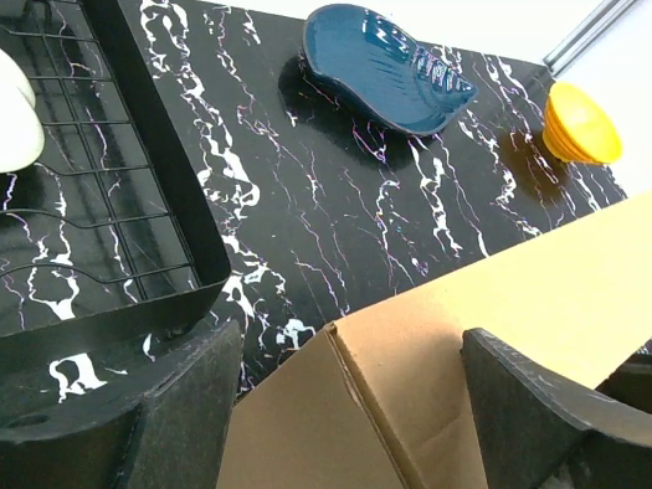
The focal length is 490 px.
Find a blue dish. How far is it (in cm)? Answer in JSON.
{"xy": [359, 53], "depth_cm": 49.1}
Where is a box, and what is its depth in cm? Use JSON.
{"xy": [353, 451], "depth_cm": 13.8}
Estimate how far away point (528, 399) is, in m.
0.10
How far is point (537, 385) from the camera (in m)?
0.10
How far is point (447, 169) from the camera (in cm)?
50.1
